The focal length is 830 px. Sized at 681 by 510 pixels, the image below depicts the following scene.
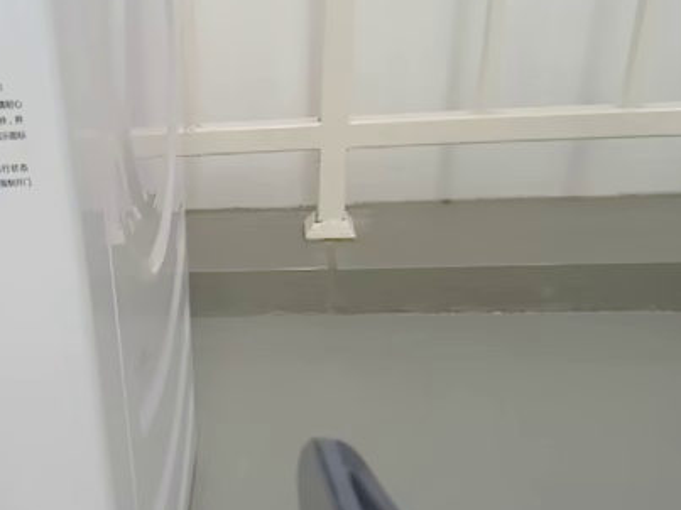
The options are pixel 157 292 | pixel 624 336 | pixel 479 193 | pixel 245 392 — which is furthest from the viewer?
pixel 479 193

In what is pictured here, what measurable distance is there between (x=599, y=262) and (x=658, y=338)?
113 millimetres

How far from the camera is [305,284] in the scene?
1.11 m

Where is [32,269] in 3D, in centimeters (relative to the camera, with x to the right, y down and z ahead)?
(-12.8, 0.5, 33.6)

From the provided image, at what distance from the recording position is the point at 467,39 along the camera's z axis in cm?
114.8

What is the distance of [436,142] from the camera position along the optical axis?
1145 mm

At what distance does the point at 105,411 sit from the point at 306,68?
2.667ft

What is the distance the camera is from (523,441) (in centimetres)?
90.3

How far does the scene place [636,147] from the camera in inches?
51.83

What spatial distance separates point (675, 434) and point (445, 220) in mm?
445

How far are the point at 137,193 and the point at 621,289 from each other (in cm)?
83.5

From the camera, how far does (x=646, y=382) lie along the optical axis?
101.6 centimetres

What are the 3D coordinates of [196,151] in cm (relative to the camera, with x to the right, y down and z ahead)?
(-18.4, -13.5, 109.2)

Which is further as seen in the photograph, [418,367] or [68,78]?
[418,367]

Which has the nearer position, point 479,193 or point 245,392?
point 245,392

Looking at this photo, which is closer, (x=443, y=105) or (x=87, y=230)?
(x=87, y=230)

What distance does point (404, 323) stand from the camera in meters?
1.12

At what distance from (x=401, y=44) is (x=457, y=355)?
0.40m

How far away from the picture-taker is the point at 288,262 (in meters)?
1.11

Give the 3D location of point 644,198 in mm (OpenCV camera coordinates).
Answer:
(418, -75, 1348)

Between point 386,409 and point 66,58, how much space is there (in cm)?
69.2

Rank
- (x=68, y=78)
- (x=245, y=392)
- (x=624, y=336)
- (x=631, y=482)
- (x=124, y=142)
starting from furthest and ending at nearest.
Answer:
(x=624, y=336), (x=245, y=392), (x=631, y=482), (x=124, y=142), (x=68, y=78)

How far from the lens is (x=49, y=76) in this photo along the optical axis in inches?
11.98
